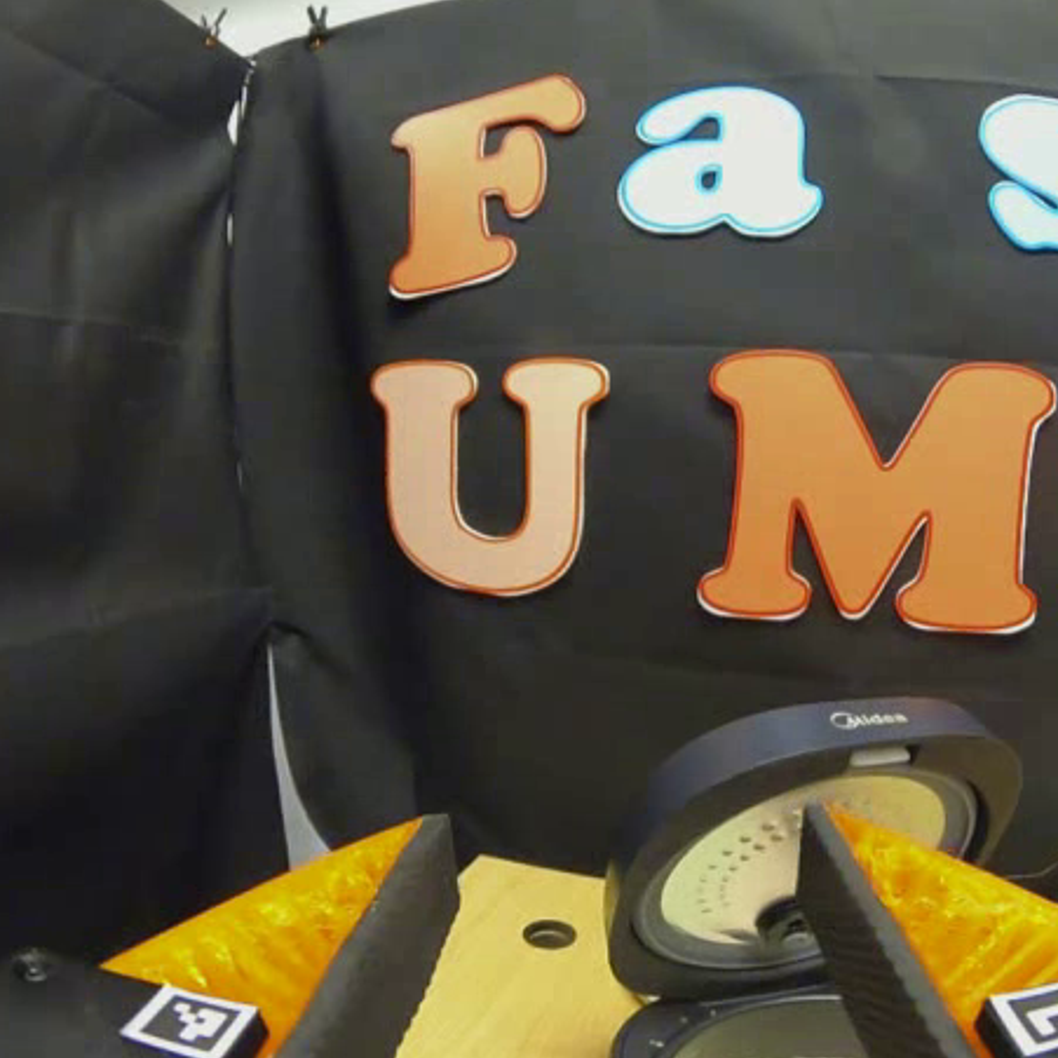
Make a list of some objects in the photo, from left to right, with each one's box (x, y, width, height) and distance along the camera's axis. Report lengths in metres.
1. orange letter sign: [371, 359, 237, 237]; 0.908 m
2. orange letter sign: [389, 75, 195, 225]; 0.869 m
3. orange letter sign: [697, 352, 359, 281]; 0.714 m

